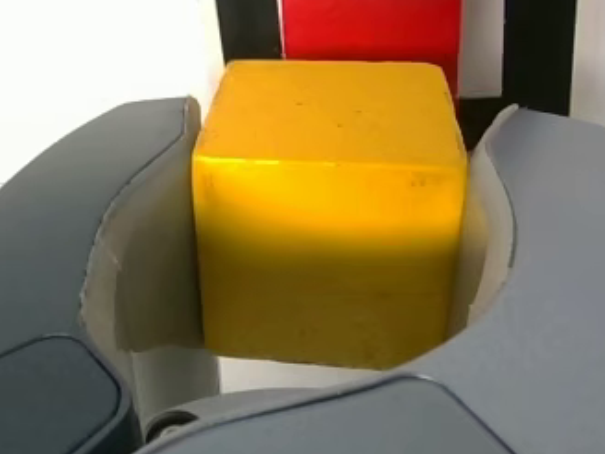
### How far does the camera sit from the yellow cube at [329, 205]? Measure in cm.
10.6 cm.

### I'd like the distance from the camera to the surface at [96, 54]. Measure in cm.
21.7 cm.

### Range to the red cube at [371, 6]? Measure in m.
0.161 m.

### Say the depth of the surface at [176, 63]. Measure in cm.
21.6 cm.

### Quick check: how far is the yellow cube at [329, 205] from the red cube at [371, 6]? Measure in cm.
7.2 cm.

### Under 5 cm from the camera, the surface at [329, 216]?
No.

